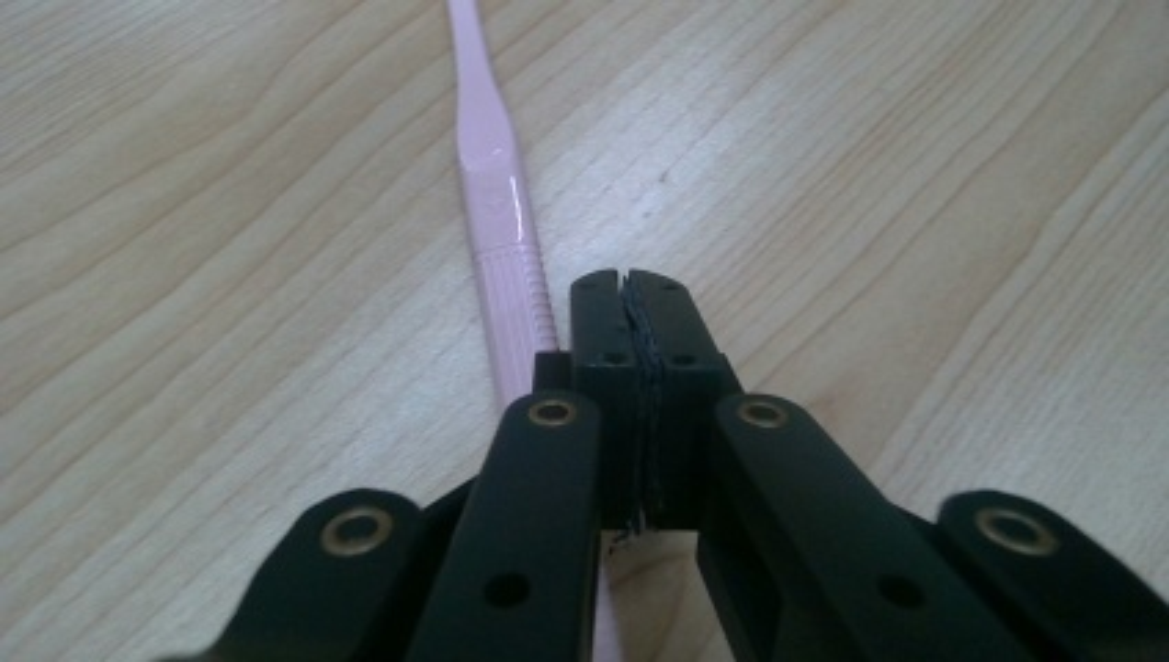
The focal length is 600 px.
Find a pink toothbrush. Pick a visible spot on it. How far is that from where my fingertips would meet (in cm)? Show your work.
Where the fingertips would meet: pixel (638, 341), depth ≈ 11.2 cm
Pink toothbrush: pixel (497, 227), depth ≈ 11.9 cm
Forward = object depth - fingertip depth = 11.9 - 11.2 = 0.7 cm
Right of the fingertips ≈ -2.7 cm
Down from the fingertips ≈ -2.3 cm
Straight-line distance = √(forward² + right² + down²) = √(0.7² + (-2.7)² + (-2.3)²) = 3.6 cm
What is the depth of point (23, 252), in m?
0.113
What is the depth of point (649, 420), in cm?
8.1
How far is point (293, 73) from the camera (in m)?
0.128
